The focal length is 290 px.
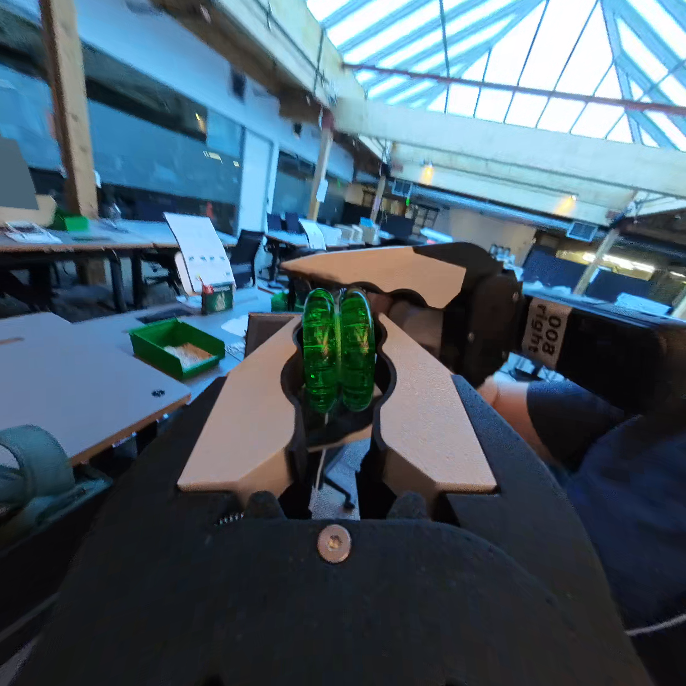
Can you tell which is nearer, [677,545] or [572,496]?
[677,545]

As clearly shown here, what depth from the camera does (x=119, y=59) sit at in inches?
147.54

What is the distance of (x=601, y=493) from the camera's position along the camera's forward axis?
278 millimetres

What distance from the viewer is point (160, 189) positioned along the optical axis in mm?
4855

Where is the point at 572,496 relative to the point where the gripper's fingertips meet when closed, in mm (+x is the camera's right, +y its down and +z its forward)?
(242, 175, 149)

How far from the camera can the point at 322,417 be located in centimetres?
15.3

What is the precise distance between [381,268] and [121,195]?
581.8cm

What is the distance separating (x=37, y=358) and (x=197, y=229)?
106.0 cm

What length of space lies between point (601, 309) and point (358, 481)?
500mm

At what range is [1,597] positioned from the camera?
33.0 centimetres

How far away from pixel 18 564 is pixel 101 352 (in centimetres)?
80.7

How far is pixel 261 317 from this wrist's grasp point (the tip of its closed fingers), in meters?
0.66

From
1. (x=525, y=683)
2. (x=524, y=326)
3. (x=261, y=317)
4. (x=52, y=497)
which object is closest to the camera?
(x=525, y=683)

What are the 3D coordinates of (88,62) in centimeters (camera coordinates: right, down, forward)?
(-310.8, -342.7, 351.4)

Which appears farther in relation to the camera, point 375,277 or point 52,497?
point 52,497

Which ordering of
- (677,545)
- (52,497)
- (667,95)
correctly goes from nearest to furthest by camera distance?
(677,545) < (52,497) < (667,95)

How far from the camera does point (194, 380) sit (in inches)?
42.64

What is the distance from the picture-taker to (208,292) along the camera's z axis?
155.5 cm

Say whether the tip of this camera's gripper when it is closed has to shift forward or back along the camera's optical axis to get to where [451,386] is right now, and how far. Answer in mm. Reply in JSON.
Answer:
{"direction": "back", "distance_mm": 64}

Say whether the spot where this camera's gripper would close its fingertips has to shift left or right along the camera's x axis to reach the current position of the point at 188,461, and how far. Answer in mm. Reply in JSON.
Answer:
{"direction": "left", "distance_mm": 36}

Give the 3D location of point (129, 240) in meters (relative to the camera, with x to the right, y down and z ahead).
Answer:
(-1.695, -0.810, 2.285)

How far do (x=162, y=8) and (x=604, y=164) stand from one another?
22.561 ft

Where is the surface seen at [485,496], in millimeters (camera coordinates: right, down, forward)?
(30, 33, 61)

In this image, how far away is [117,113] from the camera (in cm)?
396.5

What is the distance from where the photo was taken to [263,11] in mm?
3866

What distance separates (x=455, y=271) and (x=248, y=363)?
0.394ft

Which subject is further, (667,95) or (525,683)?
(667,95)
